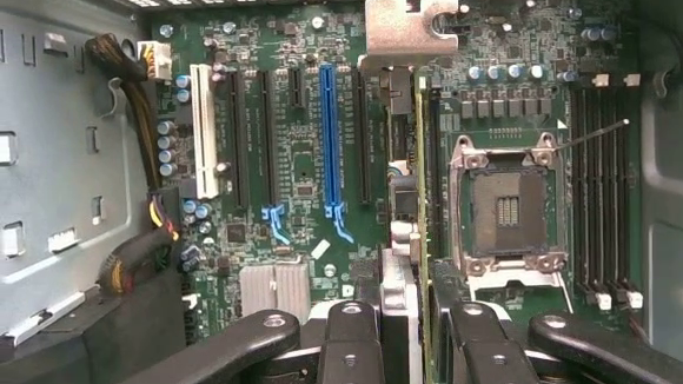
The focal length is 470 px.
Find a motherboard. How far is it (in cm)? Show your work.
Location: (488, 157)
Edges: (160, 155), (637, 142)
Span in the image = √((637 − 160)² + (155 − 142)²) = 477 px
Real span ≈ 31.6 cm
Distance from the camera = focal length × real span / span in the image = 470 × 31.6 / 477 = 31.1 cm
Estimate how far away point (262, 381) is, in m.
0.095
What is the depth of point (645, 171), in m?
0.308
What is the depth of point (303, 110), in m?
0.307
